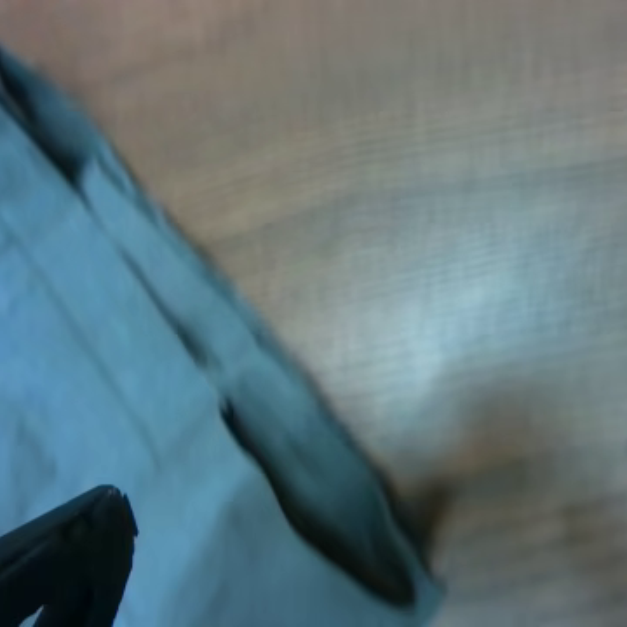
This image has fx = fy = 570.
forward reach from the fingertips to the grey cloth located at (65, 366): 11.3 cm
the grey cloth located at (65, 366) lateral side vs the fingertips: left
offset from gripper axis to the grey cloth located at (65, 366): 12.6 cm left; 3.7 cm down
